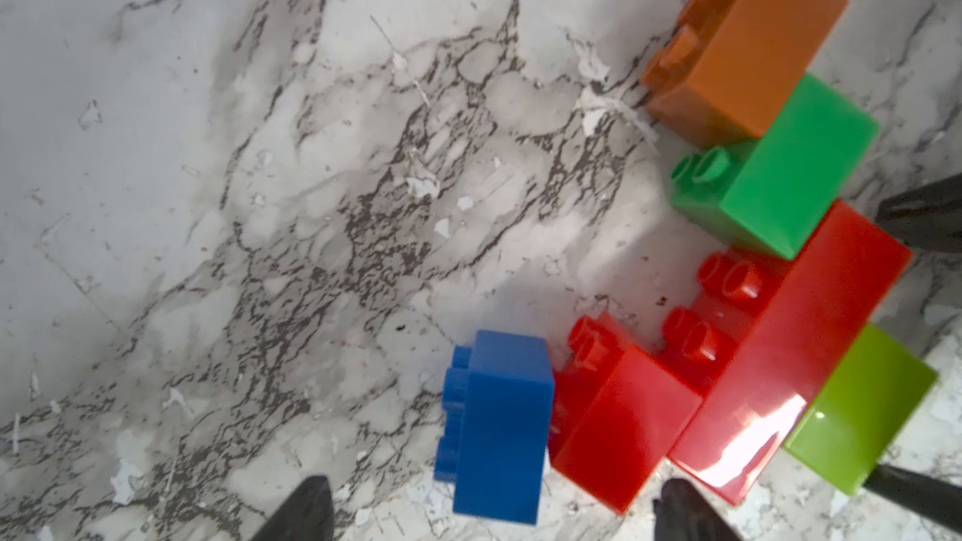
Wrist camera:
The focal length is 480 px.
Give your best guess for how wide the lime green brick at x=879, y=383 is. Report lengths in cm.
Around 2.0 cm.

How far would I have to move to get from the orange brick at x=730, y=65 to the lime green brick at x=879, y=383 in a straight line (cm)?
Around 7.4 cm.

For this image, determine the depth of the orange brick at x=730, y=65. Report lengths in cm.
Around 9.8 cm.

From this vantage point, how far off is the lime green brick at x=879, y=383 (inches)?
Around 4.2 in.

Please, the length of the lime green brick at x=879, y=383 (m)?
Around 0.032 m.

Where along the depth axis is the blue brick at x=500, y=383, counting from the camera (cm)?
Around 10.1 cm.

